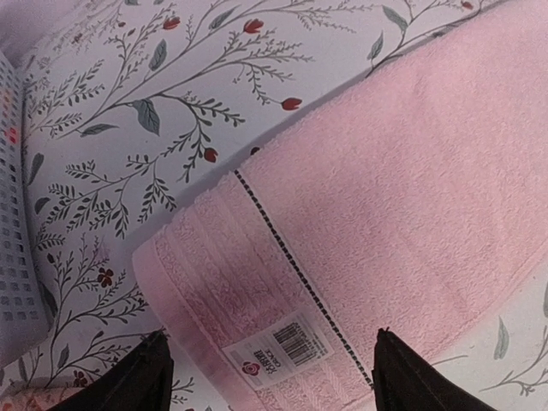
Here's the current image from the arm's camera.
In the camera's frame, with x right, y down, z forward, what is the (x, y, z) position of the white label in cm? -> [1.1, 7.2, 13.4]
